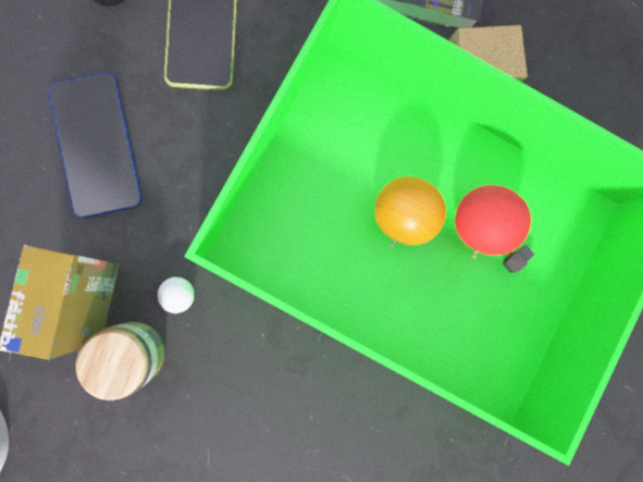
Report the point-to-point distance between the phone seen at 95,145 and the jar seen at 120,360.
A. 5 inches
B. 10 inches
B
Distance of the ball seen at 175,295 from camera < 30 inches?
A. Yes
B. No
A
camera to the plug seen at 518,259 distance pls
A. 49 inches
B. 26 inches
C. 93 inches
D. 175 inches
B
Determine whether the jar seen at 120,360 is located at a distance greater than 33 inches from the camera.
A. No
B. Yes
A
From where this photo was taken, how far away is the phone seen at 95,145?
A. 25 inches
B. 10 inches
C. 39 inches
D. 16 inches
A
